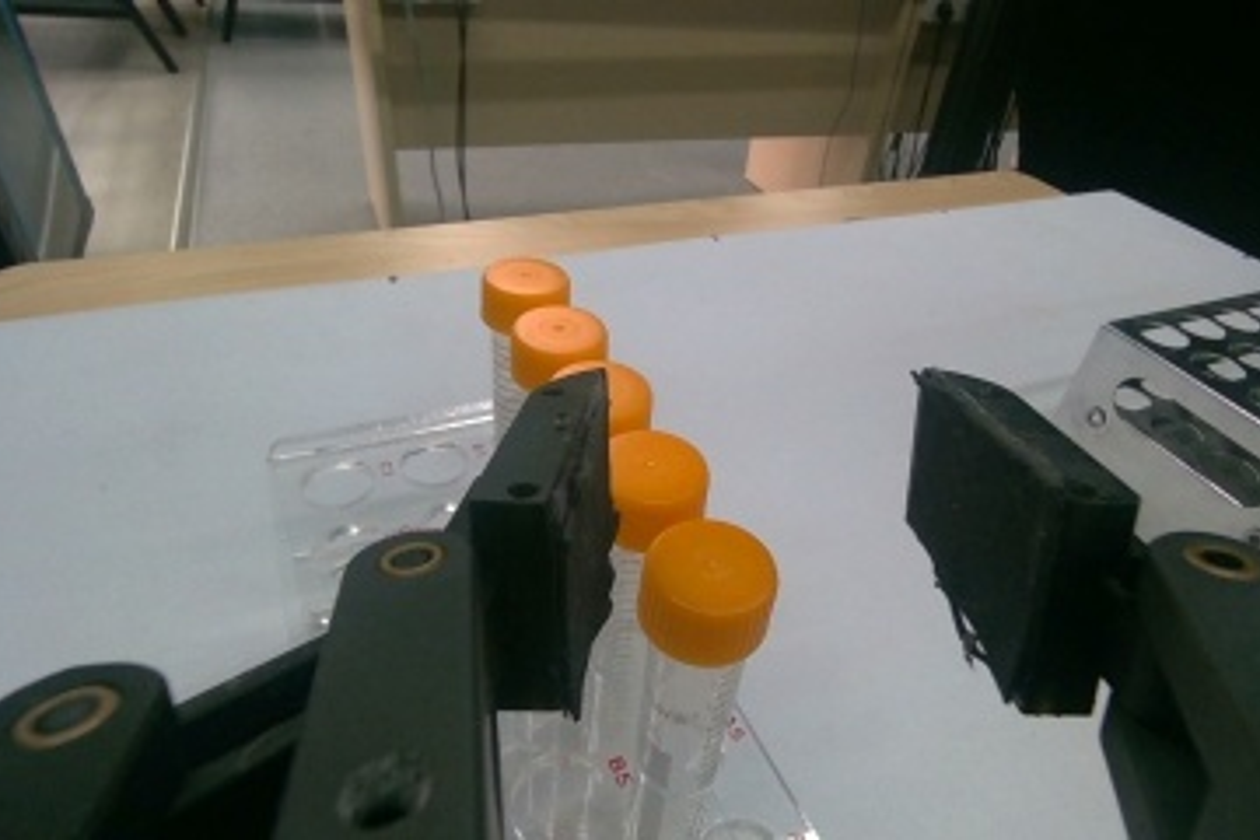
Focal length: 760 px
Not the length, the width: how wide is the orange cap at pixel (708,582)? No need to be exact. 20mm
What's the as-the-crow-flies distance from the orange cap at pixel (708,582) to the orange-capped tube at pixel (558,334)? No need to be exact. 71mm
